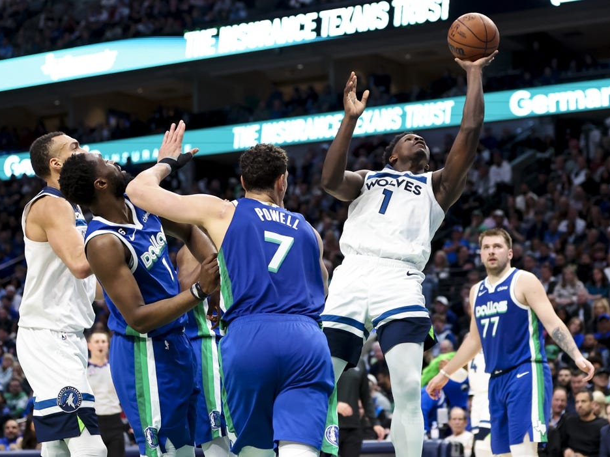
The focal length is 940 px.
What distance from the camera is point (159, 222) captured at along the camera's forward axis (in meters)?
4.77

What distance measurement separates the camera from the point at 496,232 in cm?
732

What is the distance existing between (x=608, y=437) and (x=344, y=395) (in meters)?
2.81

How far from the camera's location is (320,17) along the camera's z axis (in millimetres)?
21356

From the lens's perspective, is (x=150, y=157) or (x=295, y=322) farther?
(x=150, y=157)

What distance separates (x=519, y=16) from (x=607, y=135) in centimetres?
356

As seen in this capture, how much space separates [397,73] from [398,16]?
6788 mm

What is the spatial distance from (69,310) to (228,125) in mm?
18707

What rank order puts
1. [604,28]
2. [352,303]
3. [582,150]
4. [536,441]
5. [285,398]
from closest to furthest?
[285,398] → [352,303] → [536,441] → [582,150] → [604,28]

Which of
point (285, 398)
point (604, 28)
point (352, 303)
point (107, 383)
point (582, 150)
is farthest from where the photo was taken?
point (604, 28)

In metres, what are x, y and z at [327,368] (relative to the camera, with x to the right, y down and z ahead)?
(0.10, 0.63, 4.25)

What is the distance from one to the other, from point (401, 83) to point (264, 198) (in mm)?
23231

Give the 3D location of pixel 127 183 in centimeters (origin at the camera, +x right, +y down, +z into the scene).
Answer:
(-88, -22, 466)

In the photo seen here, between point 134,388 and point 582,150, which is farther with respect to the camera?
point 582,150

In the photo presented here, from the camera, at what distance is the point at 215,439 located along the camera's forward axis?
517 cm

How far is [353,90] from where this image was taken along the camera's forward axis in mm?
5180

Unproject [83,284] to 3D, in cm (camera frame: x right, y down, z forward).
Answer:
(-121, 31, 512)

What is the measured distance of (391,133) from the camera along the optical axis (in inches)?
840

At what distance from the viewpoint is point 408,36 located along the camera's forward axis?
22.8 metres

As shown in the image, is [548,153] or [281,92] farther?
[281,92]

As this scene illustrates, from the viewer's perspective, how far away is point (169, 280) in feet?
15.3

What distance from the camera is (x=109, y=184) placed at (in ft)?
15.0

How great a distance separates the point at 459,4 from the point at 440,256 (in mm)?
6048
